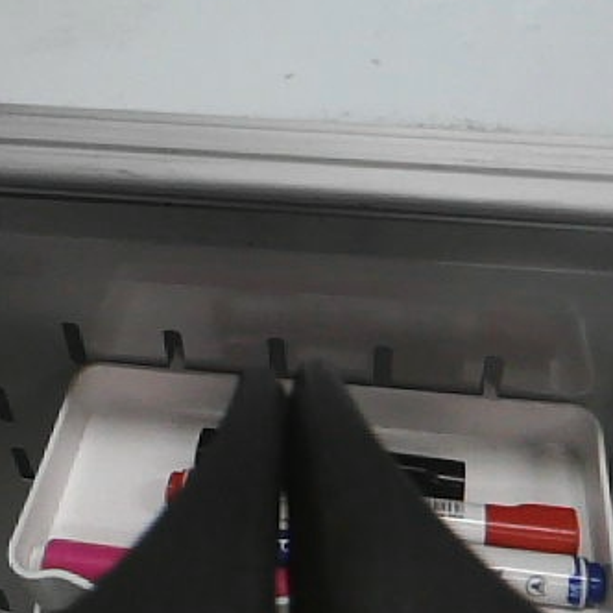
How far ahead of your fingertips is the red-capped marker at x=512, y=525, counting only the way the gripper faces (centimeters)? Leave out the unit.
15.3

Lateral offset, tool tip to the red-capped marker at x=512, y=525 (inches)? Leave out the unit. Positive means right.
+3.0

